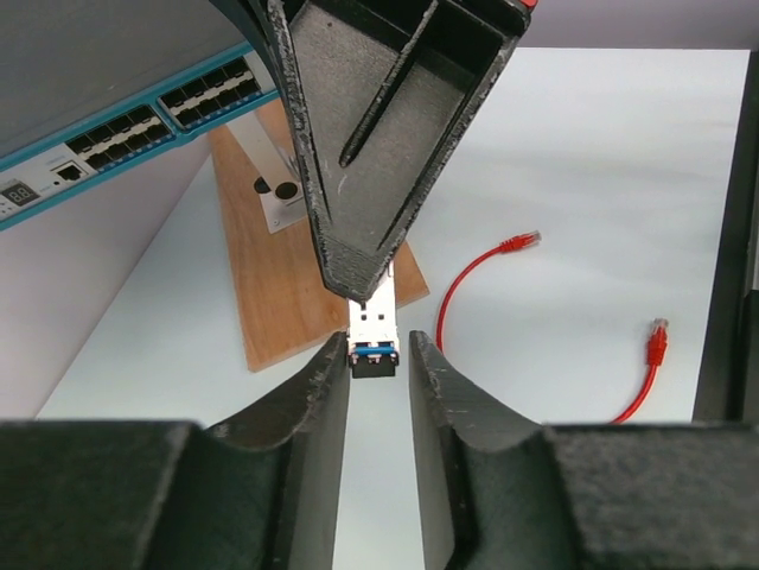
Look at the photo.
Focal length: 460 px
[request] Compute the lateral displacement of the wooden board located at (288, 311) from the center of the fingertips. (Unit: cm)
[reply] left by 10.9
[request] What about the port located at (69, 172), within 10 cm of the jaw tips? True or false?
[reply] False
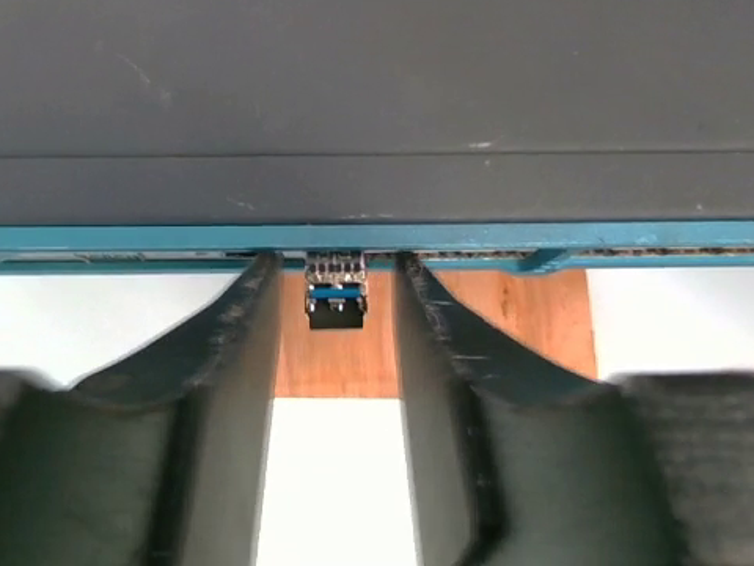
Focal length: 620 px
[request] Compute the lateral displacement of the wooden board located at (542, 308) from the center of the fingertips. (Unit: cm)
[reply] right by 14.1
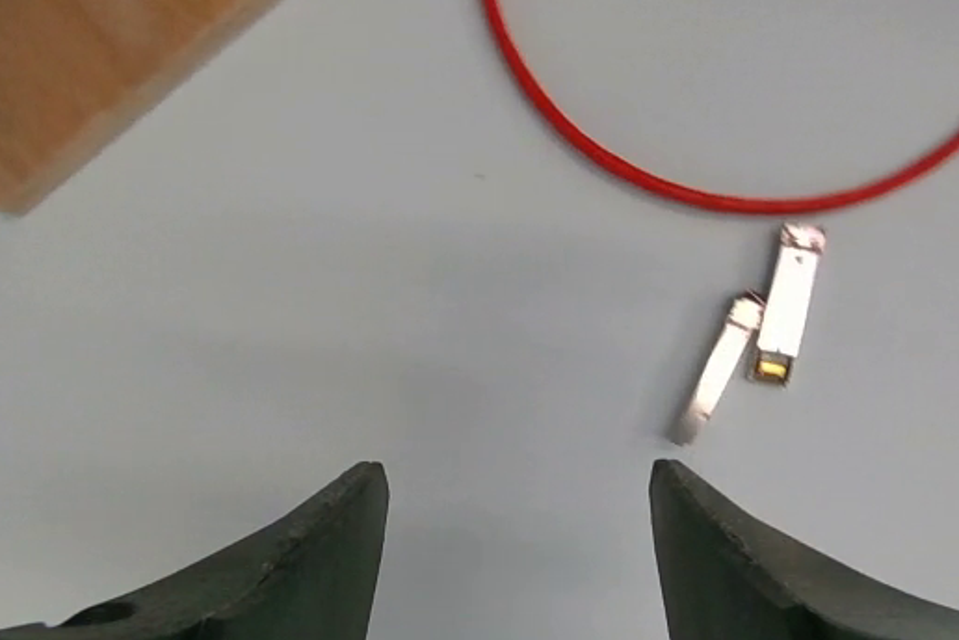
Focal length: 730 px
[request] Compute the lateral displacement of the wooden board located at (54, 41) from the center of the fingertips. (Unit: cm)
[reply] left by 18.2
